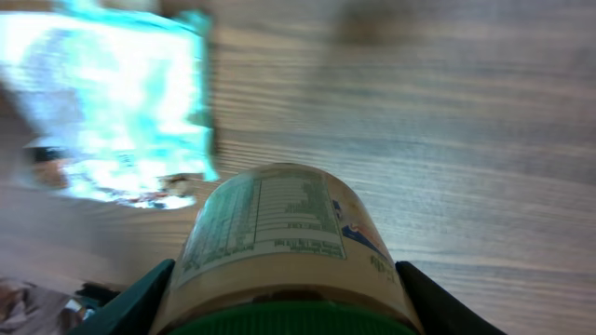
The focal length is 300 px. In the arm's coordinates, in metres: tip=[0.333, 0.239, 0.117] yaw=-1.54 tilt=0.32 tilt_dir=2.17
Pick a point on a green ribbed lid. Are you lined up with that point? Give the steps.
Green ribbed lid: pixel (313, 317)
Going straight down, the gripper lands at: (348, 116)
Gap right in the picture ≈ 0.011 m (measured in the arm's xy plane; from this camera angle, the point appears left of the landing spot)
Gap up in the picture ≈ 0.027 m (measured in the arm's xy plane; from this camera angle, the point appears below the landing spot)
Picture right, in the arm's axes = (cos(yaw), sin(yaw)) = (cos(-1.54), sin(-1.54)) = (0.031, -1.000)
Picture up, in the arm's axes = (-sin(yaw), cos(yaw)) = (1.000, 0.031)
Move = gap right × picture right + gap up × picture up = 0.011 × (0.031, -1.000) + 0.027 × (1.000, 0.031) = (0.027, -0.010) m
New position = tip + move = (0.333, 0.239) + (0.027, -0.010) = (0.360, 0.229) m
Distance to move = √(0.027² + (-0.010)²) = 0.029 m
Lined up (within 0.02 m)? 0.029 ≥ 0.02, so no
